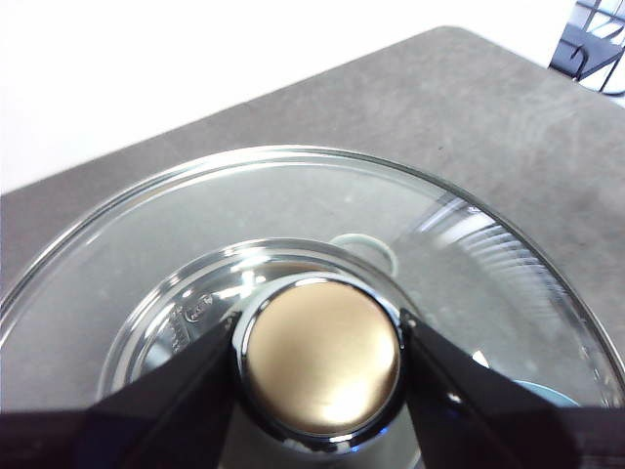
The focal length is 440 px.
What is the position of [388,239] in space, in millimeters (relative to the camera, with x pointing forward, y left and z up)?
(212, -33, -2)

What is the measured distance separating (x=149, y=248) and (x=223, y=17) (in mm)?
571

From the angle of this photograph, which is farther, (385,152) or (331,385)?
(385,152)

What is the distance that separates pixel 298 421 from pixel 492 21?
127.0cm

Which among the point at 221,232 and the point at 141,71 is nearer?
the point at 221,232

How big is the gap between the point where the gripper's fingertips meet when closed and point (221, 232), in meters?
0.084

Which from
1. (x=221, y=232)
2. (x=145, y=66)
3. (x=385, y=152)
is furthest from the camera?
(x=385, y=152)

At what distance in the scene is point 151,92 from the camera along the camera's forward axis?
655 mm

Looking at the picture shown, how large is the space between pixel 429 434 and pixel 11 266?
0.573 metres

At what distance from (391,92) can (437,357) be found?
0.771 metres

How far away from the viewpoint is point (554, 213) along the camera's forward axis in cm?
61.7

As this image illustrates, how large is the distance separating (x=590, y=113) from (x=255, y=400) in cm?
87.5

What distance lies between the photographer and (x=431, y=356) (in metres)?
0.103

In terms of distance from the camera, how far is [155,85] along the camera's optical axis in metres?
0.653

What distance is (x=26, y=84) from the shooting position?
21.17 inches

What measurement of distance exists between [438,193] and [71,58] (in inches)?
21.32

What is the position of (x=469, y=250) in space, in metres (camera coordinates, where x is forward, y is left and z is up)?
(0.198, -0.066, -0.007)

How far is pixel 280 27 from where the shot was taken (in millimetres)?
732

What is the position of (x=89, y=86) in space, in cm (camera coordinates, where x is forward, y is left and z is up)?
(59.1, 30.5, 19.7)

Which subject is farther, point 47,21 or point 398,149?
point 398,149

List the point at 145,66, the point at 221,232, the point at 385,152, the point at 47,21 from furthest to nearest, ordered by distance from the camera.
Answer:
1. the point at 385,152
2. the point at 145,66
3. the point at 47,21
4. the point at 221,232

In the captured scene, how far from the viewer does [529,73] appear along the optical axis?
86.5 cm

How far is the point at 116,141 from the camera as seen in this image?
2.200ft

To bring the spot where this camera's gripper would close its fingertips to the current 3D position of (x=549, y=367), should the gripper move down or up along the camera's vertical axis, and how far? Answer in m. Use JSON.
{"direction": "down", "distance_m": 0.029}

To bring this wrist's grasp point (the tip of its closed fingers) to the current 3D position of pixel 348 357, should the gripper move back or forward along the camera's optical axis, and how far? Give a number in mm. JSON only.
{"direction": "back", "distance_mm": 30}

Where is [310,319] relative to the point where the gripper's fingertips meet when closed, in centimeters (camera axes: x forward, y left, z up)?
(-2.6, 0.2, 0.7)

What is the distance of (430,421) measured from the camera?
0.354 ft
